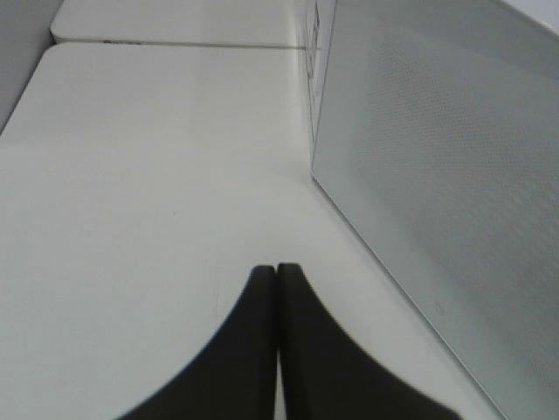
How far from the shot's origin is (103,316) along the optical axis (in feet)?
1.19

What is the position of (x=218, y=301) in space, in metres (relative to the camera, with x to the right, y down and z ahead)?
(-0.051, 0.096, 0.374)

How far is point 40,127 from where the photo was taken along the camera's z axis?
49.5 cm

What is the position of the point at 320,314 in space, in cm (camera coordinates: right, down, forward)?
(0.9, 2.6, 9.0)

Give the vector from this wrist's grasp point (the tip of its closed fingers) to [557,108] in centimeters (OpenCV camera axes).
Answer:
(12.3, -6.8, 7.1)

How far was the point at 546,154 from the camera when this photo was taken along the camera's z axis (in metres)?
0.21

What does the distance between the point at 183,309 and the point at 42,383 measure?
4.54 inches

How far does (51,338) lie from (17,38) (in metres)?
0.37

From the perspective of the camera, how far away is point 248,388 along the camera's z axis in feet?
0.21

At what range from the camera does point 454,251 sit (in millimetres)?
292

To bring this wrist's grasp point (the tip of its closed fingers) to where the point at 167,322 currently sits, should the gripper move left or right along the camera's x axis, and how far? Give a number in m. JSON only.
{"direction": "left", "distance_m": 0.092}

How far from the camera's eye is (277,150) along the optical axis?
485 millimetres

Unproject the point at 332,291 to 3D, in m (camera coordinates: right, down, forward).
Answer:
(0.048, 0.089, 0.383)

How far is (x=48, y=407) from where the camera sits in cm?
32.0

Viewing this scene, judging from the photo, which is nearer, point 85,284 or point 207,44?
point 85,284

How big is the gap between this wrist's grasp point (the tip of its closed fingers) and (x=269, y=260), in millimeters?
282

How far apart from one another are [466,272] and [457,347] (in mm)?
84

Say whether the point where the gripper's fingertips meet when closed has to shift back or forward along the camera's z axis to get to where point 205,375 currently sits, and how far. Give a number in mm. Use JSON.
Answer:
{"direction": "back", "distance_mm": 51}

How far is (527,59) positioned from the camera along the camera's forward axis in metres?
0.20

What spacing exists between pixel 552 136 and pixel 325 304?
0.759 feet

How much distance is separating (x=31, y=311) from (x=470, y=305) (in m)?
0.35

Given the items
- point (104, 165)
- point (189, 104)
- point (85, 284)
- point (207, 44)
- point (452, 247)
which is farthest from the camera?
point (207, 44)

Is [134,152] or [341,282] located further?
[134,152]

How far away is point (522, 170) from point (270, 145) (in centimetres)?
30.2

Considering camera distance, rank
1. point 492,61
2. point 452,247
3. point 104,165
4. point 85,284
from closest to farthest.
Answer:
point 492,61 < point 452,247 < point 85,284 < point 104,165

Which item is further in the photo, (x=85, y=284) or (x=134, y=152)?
(x=134, y=152)

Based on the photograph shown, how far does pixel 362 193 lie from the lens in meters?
0.37
